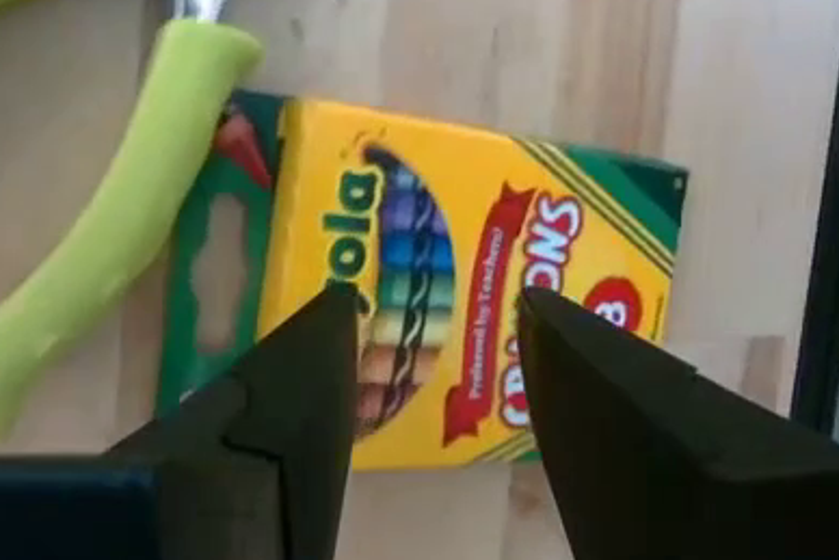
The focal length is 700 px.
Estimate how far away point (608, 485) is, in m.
0.075
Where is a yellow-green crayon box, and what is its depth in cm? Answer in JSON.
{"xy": [448, 215], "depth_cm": 12.8}
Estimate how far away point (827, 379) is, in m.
0.198
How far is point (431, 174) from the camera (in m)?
0.125
